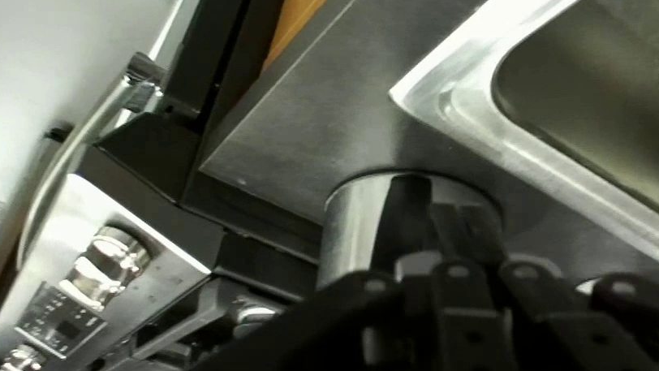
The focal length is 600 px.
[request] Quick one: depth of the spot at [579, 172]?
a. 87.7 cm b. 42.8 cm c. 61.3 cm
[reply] b.
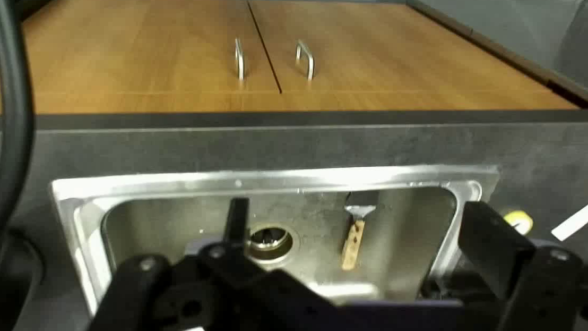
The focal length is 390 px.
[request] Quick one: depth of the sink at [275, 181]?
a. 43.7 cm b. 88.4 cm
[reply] a.
